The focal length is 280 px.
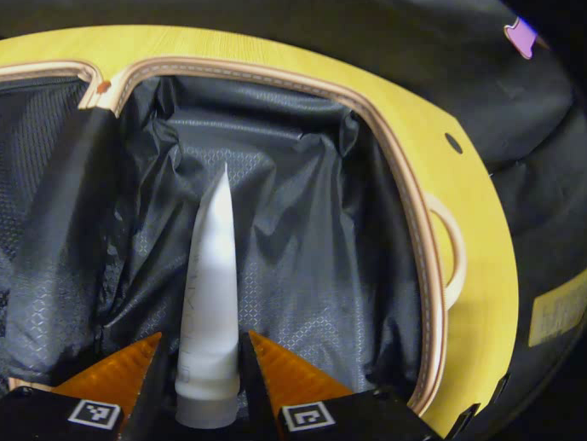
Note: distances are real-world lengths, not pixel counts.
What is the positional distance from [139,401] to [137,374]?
19 mm

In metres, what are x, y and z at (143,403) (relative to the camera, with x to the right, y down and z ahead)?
(-0.045, 0.073, 0.062)

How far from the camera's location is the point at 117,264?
0.12 metres

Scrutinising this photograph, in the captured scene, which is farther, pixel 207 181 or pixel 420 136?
pixel 420 136

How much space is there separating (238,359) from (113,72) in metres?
0.33

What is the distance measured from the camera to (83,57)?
0.20 m

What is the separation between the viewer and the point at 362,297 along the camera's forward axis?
0.659ft

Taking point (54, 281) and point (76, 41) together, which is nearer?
point (54, 281)

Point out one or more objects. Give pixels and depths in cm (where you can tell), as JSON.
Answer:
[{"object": "wooden table", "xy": [488, 256]}, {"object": "white tube", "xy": [210, 307], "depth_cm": 12.6}, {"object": "open suitcase", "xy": [267, 196], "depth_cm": 20.4}]

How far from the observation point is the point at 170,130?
190mm

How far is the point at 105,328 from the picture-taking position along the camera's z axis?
0.359 ft

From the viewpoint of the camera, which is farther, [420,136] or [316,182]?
[420,136]

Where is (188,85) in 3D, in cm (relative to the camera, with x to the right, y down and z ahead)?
(-7.4, -12.2, 17.7)

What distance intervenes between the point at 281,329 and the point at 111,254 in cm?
12.0

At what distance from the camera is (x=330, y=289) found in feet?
0.64

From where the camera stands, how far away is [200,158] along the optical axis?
0.19 meters

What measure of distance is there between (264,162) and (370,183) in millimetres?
91

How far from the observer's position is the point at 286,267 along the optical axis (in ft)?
0.62
